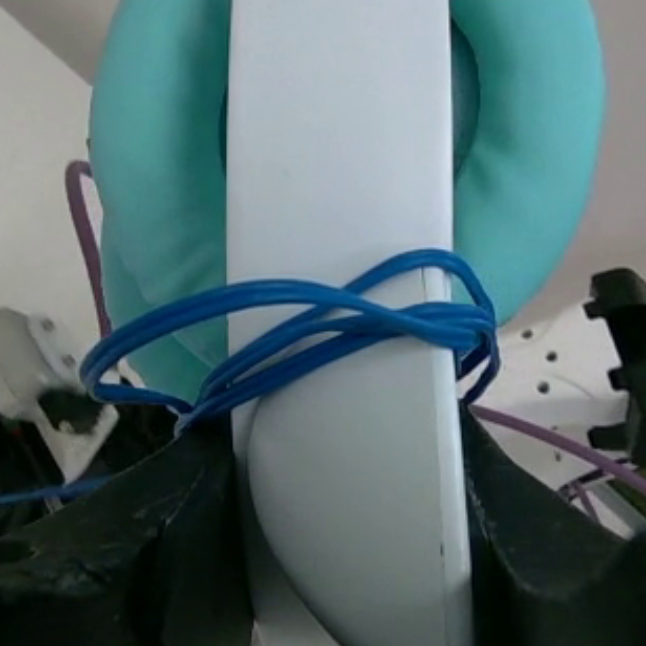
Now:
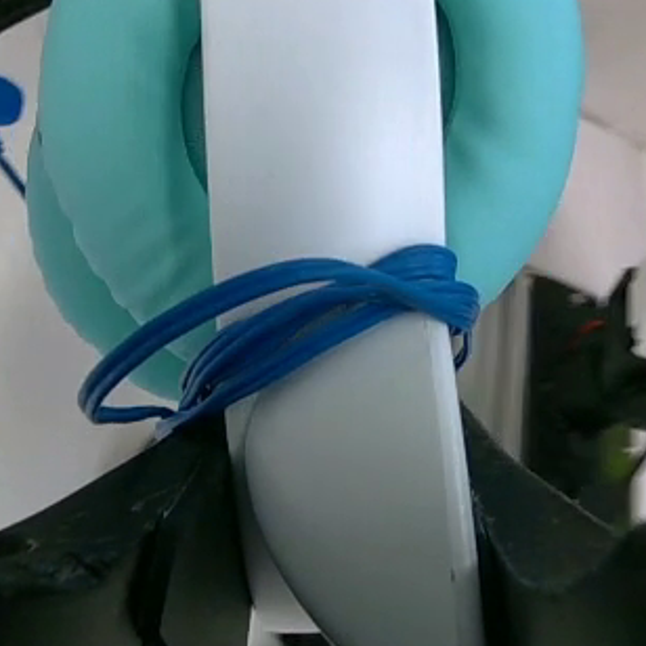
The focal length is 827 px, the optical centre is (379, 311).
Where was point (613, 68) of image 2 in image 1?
hidden
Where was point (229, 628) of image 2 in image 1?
on the gripper
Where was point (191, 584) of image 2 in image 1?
on the gripper
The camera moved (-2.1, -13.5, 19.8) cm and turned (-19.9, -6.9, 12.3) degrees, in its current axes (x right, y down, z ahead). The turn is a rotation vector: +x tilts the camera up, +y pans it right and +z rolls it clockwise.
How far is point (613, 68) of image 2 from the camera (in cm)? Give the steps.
In image 1: hidden, so can't triangulate
Depth: about 73.7 cm
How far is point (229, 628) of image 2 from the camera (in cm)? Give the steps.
In image 1: it moves with the camera, so can't triangulate
Depth: about 10.1 cm
